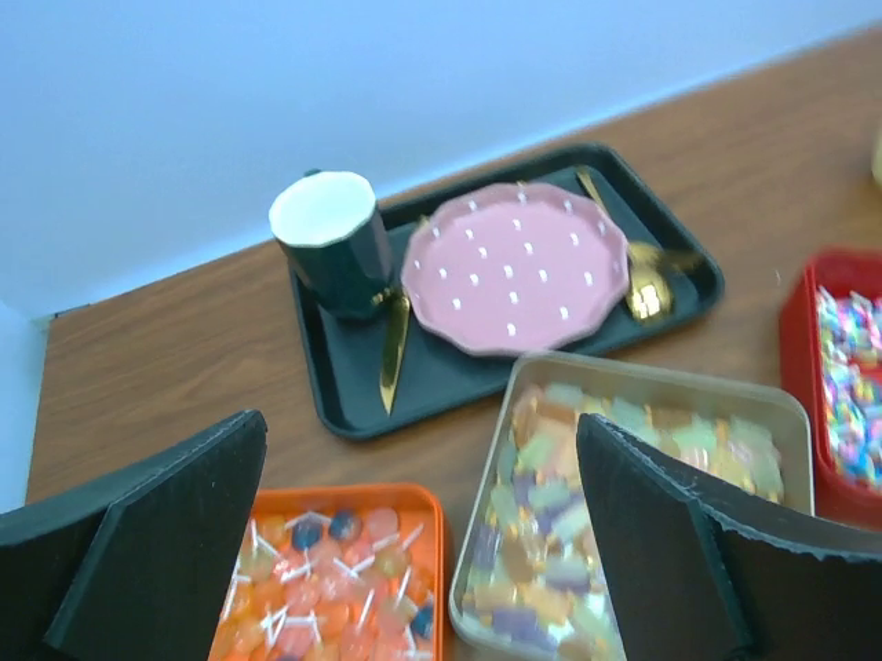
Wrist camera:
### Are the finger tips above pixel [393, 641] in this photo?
Yes

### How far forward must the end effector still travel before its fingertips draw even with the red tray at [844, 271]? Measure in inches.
About 8.7 inches

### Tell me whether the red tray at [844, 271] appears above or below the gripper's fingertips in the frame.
Above

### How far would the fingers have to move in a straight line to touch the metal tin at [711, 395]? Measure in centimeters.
About 27.7 centimeters

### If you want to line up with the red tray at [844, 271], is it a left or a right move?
Right

